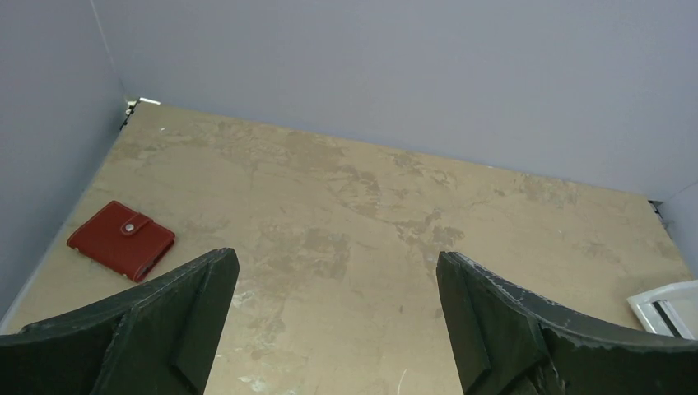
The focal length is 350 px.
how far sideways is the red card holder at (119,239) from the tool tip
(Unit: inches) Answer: 11.7 to the left
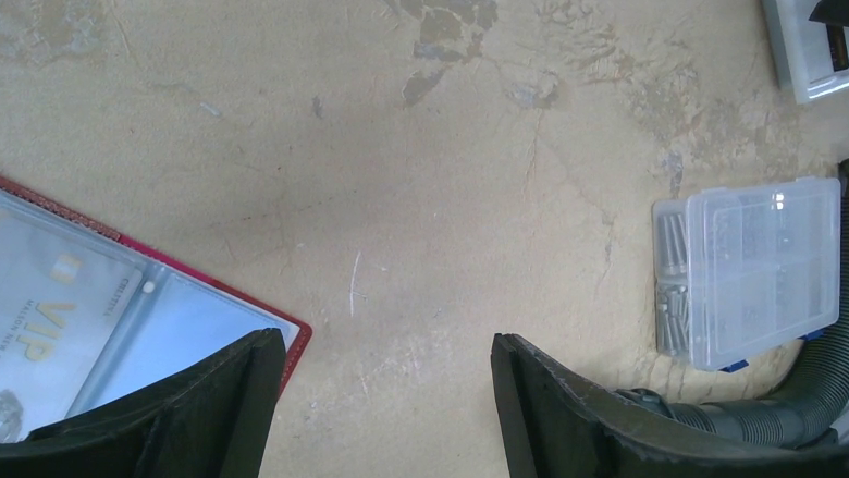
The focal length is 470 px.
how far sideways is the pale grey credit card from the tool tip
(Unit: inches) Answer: 5.9 to the left
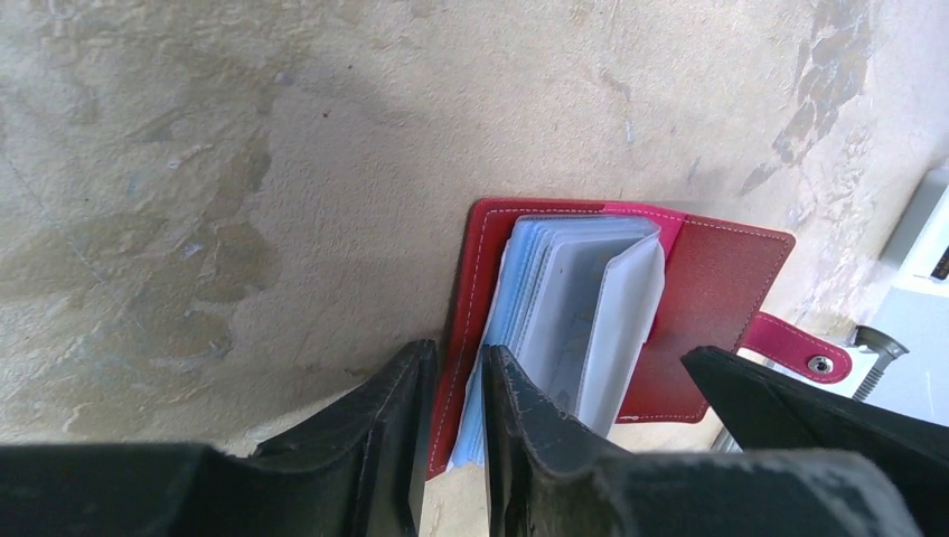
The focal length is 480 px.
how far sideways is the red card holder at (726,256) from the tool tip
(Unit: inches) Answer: 4.3 to the right
